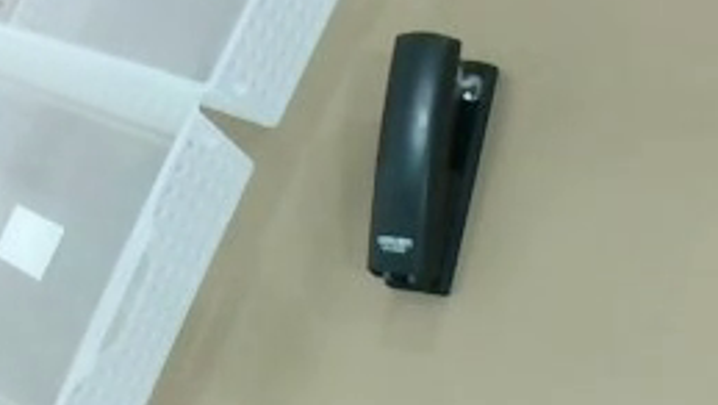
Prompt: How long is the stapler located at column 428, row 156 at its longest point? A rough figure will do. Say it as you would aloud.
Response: Five inches

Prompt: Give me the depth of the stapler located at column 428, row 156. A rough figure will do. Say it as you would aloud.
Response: Eighteen inches

